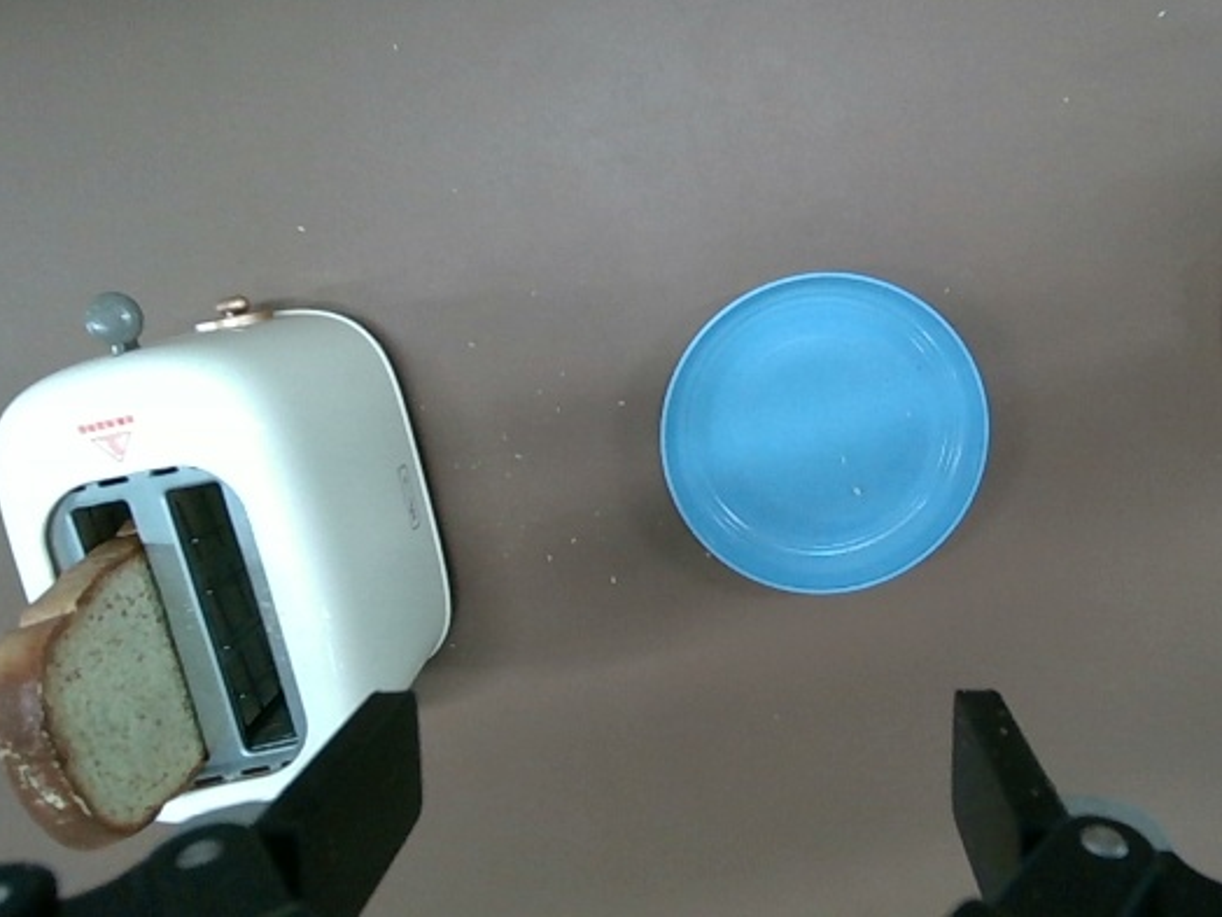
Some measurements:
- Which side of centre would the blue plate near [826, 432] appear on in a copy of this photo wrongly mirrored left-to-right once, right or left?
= left
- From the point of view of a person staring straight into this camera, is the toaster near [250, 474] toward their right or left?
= right
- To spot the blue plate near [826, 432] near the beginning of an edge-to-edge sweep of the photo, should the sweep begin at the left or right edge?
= right
